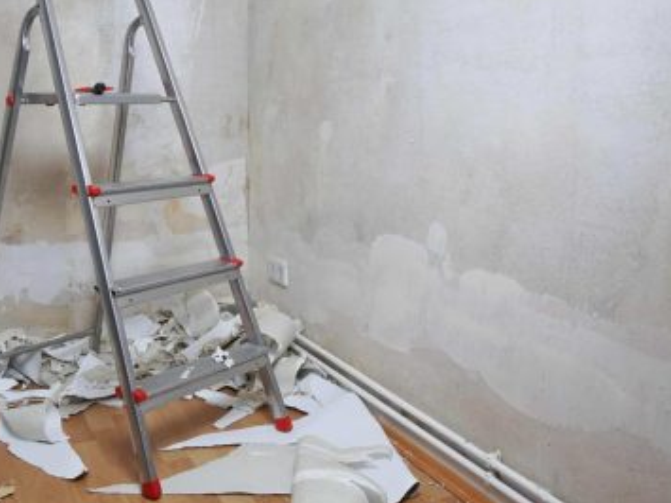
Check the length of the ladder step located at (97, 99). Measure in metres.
0.38 m

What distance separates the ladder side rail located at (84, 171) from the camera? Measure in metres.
1.74 m

